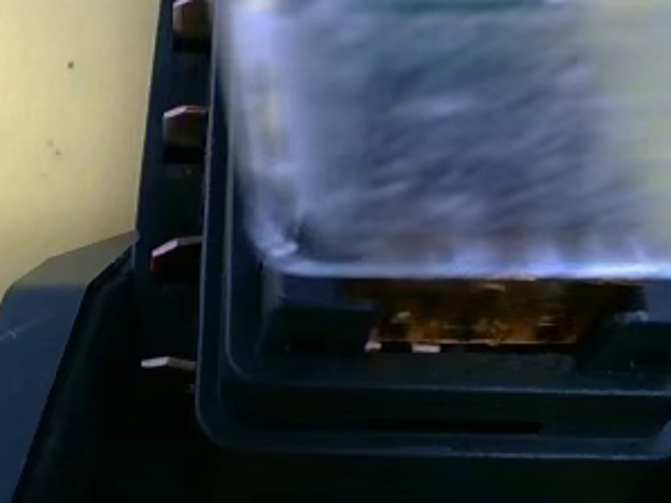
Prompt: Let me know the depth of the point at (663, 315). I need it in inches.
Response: 2.5 inches

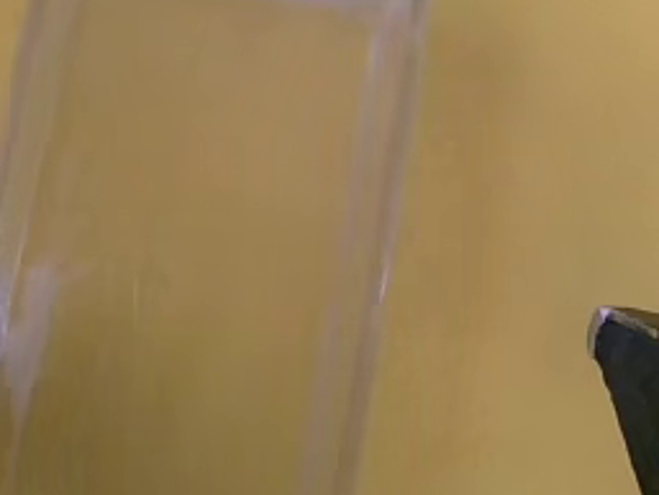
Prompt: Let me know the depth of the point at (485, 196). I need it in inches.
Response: 4.8 inches

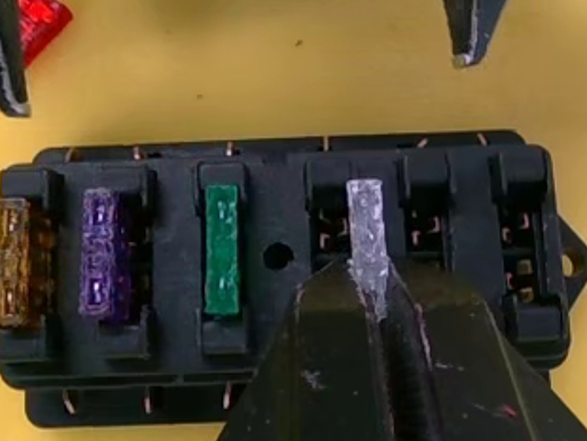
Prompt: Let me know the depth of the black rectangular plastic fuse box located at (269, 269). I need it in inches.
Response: 4.7 inches

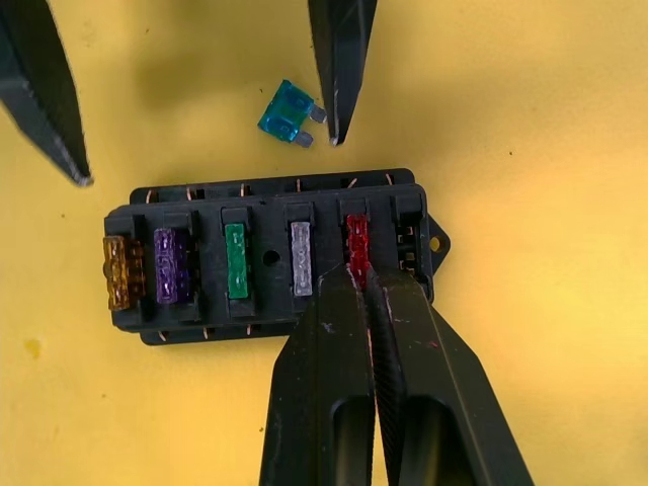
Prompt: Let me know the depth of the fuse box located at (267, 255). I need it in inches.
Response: 4.7 inches

